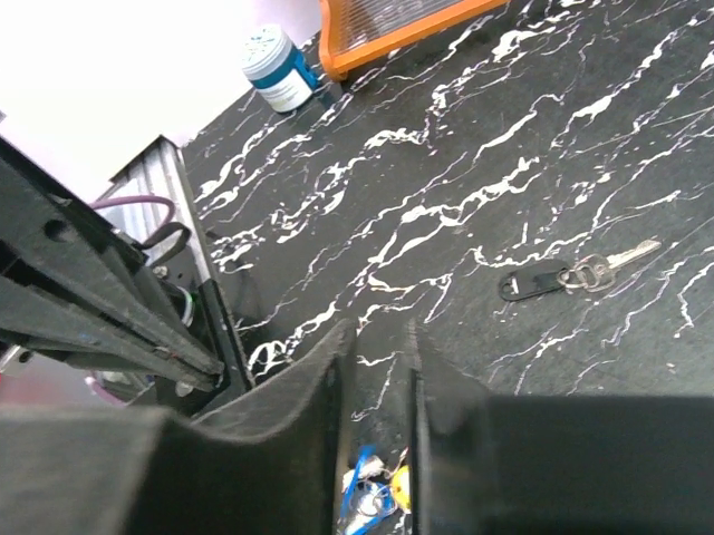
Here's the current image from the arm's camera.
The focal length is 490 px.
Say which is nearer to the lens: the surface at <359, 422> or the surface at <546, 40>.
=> The surface at <359, 422>.
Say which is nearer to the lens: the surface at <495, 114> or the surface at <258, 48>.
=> The surface at <495, 114>.
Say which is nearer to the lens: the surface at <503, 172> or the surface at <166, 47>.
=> The surface at <503, 172>.
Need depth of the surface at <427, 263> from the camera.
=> 0.365 m.
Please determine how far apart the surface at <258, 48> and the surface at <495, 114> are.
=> 0.271 m.
